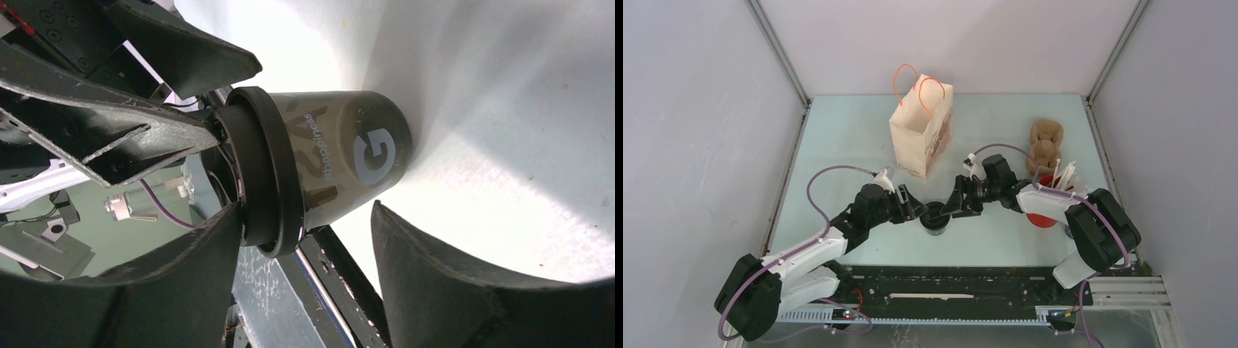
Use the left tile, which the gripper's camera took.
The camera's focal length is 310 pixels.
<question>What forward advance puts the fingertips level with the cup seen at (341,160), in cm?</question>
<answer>1.6 cm</answer>
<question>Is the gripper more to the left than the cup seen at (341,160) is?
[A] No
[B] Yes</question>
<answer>B</answer>
